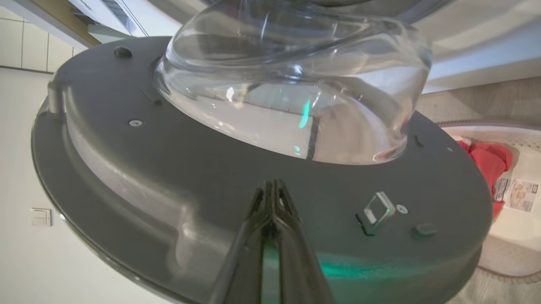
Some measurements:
How far from the camera would you say the spot at x=153, y=27 is? Roughly is fine. -> ~367 mm.
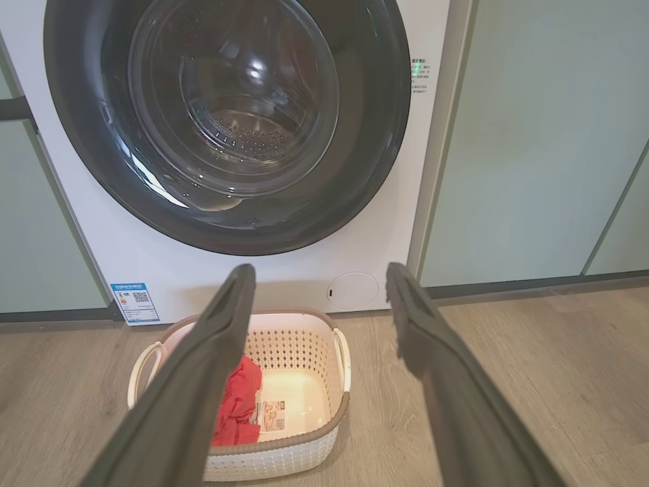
How far from the camera would you say the spot at x=88, y=312 is? Roughly is fine. -> ~724 mm.
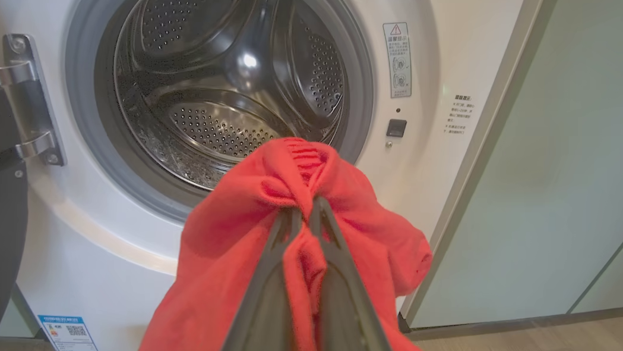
How far from the camera would you say the spot at x=44, y=186 is? Roughly is fine. -> ~342 mm.
